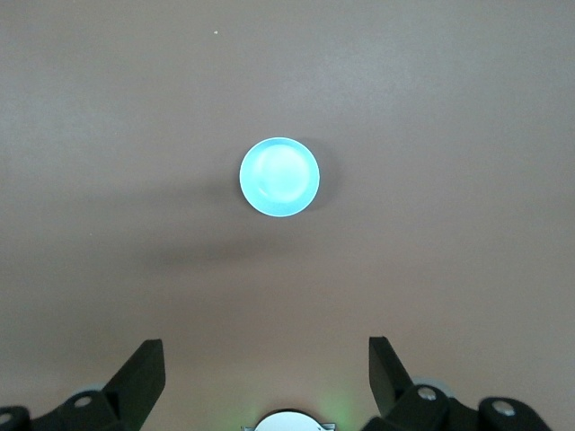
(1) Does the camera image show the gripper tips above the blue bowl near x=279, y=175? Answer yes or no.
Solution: no
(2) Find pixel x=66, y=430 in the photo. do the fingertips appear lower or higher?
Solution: higher
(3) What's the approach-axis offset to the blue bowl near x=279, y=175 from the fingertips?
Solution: 16.4 in
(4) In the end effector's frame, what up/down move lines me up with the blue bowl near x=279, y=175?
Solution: up by 3.1 in
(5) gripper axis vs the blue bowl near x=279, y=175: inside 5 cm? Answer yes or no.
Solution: no
